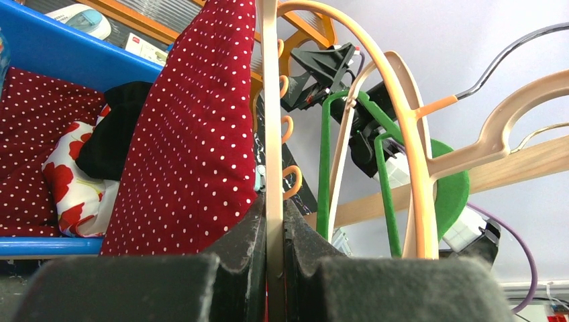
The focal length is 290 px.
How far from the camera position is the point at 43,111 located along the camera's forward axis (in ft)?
1.391

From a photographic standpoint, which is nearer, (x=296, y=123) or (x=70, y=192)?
(x=70, y=192)

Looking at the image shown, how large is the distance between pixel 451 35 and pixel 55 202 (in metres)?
0.770

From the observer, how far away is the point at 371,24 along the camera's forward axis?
69.2 cm

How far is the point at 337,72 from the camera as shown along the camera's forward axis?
1.516ft

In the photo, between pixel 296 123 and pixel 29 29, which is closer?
pixel 29 29

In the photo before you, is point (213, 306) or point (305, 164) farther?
point (305, 164)

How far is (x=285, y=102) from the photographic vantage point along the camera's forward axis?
0.531 meters

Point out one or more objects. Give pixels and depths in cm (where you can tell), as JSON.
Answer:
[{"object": "pale hanger", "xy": [272, 100]}, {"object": "blue bin", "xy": [60, 54], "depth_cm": 41.9}, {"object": "green hanger", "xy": [323, 168]}, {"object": "red dotted skirt", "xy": [188, 134]}]

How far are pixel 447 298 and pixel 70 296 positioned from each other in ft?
0.131

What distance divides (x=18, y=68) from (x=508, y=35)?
84.6 centimetres

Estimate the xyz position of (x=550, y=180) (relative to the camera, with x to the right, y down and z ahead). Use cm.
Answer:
(57.0, 3.4, 60.0)

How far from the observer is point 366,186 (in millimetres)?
815

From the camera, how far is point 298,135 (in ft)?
2.873

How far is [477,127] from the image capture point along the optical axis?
632 millimetres

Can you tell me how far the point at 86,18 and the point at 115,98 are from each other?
0.657ft

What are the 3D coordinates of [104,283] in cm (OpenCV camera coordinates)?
(-1.9, 1.3, 3.1)

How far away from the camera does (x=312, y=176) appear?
889 mm
